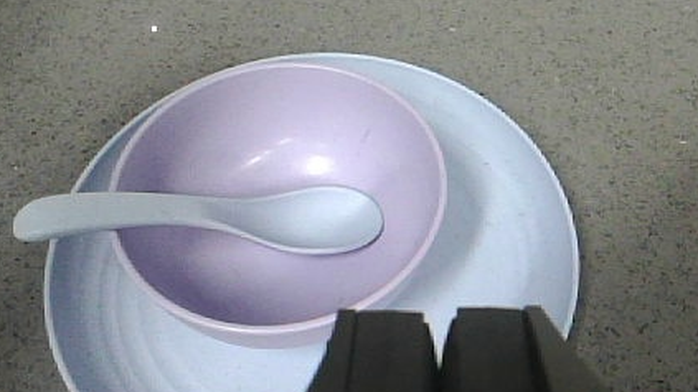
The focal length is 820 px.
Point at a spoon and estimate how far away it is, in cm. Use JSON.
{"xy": [319, 219], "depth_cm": 37.5}
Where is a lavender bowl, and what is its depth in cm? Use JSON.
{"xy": [261, 127], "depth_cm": 38.1}
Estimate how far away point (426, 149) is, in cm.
35.2
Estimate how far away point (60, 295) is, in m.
0.33
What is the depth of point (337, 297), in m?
0.36
